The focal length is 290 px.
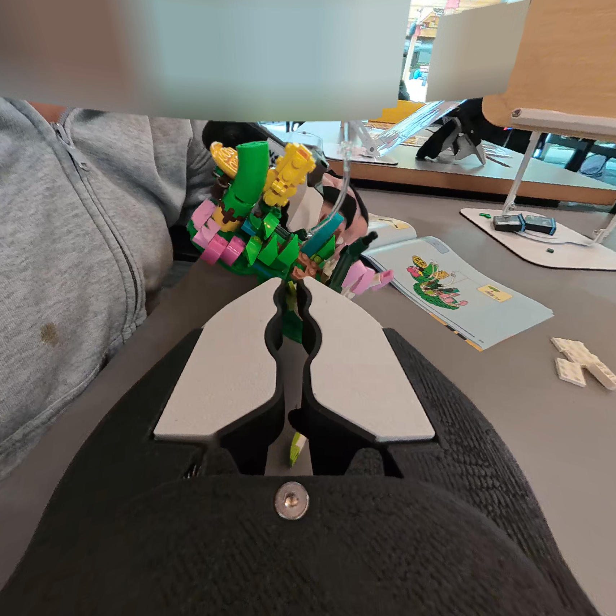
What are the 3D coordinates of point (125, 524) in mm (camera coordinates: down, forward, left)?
(35, 47, 30)

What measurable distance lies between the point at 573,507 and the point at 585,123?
0.47 meters

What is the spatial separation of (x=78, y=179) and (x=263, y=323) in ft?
0.61

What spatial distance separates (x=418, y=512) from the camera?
5.1cm

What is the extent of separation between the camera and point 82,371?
0.19 metres

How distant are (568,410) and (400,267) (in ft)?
0.66

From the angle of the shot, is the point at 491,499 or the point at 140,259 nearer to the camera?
the point at 491,499

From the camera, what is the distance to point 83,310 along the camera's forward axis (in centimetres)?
18.4

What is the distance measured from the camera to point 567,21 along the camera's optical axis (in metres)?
0.41

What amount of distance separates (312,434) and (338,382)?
0.60 inches

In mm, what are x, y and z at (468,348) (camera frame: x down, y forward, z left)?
(35, 270, -143)

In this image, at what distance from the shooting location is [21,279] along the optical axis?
0.15m

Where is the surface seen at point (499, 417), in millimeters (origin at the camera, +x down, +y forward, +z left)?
(76, 216, -135)

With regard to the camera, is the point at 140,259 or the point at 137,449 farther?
the point at 140,259

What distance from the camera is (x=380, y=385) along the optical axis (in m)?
0.08

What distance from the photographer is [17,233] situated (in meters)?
0.15

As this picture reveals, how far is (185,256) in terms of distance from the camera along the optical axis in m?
0.41

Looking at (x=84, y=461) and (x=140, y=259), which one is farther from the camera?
(x=140, y=259)

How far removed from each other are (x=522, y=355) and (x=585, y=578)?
6.27 inches

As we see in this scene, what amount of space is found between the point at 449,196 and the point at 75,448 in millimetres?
765

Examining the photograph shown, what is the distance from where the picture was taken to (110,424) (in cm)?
6.5
